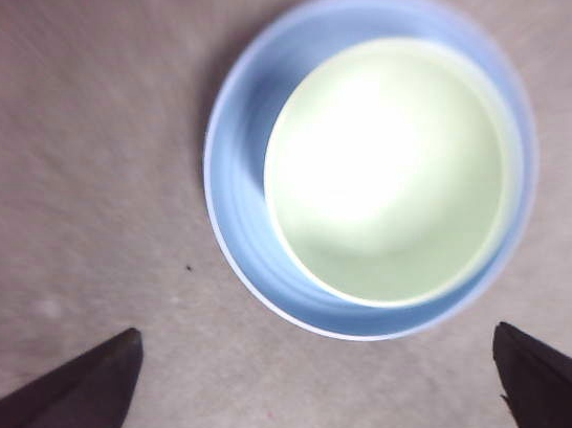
Question: Where's the blue plate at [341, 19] relative to you, gripper frame, all three ways?
Answer: In the tool frame, the blue plate is offset from the fingertips by 0.4in right, 3.4in up and 7.7in forward.

